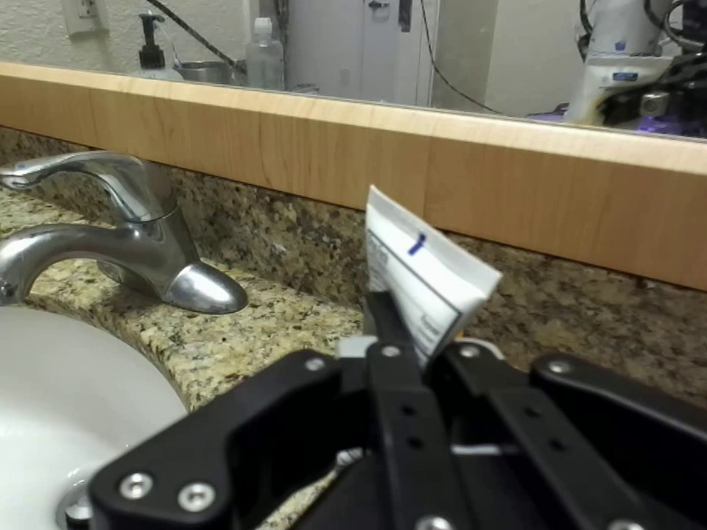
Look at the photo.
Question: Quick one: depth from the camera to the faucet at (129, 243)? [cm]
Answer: 37.6 cm.

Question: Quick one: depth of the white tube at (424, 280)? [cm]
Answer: 14.2 cm.

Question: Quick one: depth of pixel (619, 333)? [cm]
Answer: 31.1 cm.

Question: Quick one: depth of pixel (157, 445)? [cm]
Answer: 9.1 cm.

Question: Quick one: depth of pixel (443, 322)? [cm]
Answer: 13.2 cm.

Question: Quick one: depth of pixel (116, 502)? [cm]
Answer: 7.8 cm.

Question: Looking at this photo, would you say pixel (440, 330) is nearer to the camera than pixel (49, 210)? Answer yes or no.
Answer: Yes.

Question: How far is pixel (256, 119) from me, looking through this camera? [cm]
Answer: 37.9 cm.

